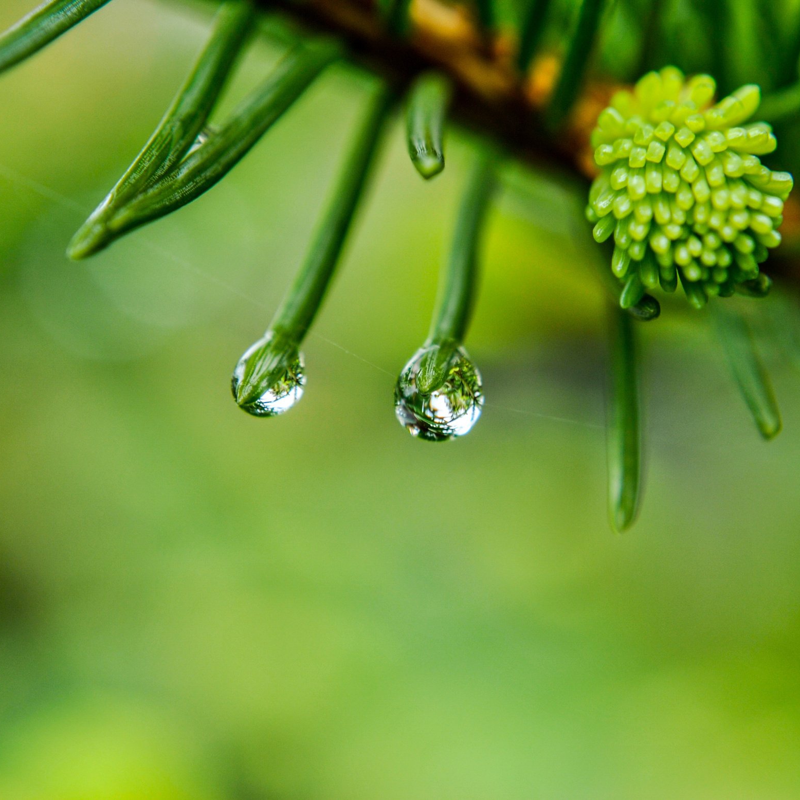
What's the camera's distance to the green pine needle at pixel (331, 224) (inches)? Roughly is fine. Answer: Around 2 in.
